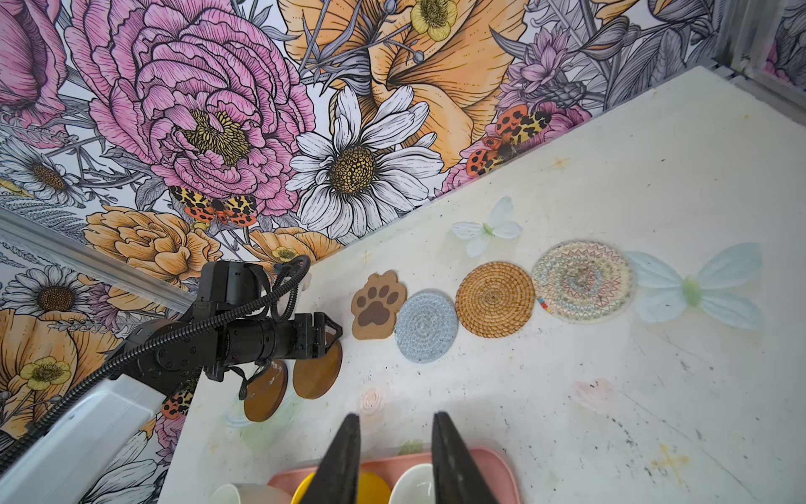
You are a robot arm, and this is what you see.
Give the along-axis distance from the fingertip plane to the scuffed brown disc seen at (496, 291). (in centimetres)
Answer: roughly 27.5 centimetres
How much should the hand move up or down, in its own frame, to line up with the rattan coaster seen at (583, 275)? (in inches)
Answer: 3.0 inches down
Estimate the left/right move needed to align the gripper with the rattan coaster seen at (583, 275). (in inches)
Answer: 9.2 inches right
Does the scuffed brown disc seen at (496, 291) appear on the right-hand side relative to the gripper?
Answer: yes
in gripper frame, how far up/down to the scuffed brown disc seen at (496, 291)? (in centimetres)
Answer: 11.9 centimetres down
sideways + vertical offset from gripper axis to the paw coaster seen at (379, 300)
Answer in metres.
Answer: 0.023 metres left, 0.189 metres down
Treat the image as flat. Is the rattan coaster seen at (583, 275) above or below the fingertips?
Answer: above
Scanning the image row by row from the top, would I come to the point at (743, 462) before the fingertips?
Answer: no
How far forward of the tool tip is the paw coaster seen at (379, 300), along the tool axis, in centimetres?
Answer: roughly 36.4 centimetres
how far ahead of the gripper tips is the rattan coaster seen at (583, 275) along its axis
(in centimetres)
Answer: roughly 23.8 centimetres
